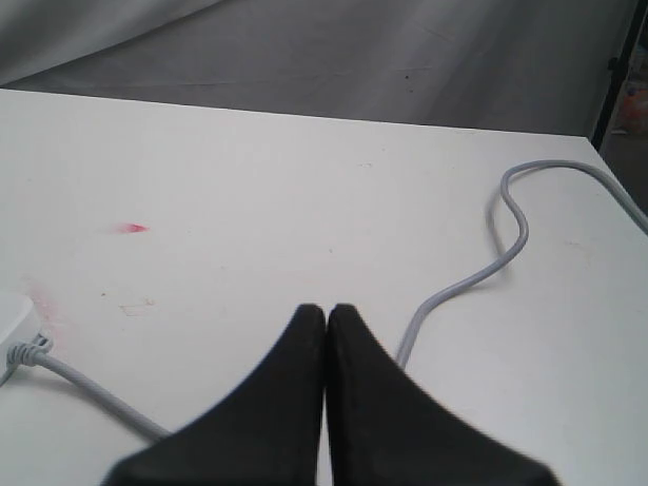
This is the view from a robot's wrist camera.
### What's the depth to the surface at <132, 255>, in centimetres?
42.8cm

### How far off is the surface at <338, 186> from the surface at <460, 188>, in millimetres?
131mm

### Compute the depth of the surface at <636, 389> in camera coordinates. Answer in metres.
0.342m

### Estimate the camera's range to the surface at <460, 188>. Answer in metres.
0.558m

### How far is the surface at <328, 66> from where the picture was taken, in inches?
47.7in

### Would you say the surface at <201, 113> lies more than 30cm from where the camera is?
yes

